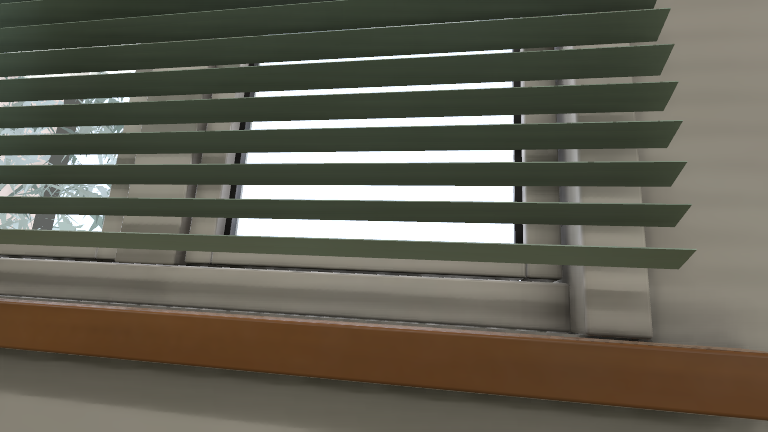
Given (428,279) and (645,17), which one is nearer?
(645,17)

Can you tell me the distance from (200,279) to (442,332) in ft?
0.82

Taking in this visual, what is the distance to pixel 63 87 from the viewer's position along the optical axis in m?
0.37

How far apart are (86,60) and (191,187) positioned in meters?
0.14

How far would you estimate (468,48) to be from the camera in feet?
1.04

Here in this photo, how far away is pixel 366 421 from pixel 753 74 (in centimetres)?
40.6

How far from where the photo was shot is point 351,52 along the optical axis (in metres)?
0.33

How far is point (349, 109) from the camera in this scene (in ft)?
1.03

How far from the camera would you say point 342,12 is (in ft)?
1.08

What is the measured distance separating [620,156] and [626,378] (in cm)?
16.4

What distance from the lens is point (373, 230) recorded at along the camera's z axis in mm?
8783

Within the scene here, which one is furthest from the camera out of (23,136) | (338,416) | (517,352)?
(23,136)

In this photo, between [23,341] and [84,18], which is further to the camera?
[84,18]

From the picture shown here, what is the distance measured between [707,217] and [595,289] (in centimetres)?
10.1

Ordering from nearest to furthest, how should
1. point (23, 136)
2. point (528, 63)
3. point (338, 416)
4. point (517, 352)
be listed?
point (517, 352), point (528, 63), point (338, 416), point (23, 136)

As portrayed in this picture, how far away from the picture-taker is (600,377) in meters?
0.26

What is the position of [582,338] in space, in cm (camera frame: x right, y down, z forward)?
(14.0, 8.6, 29.1)

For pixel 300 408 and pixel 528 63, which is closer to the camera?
pixel 528 63

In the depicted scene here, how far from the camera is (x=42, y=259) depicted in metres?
0.44

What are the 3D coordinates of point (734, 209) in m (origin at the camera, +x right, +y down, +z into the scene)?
(0.259, -0.005, 0.305)

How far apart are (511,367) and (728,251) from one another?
0.19 meters

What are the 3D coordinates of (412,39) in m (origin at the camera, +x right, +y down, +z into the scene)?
(0.022, -0.135, 0.315)

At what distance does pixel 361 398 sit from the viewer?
1.054ft
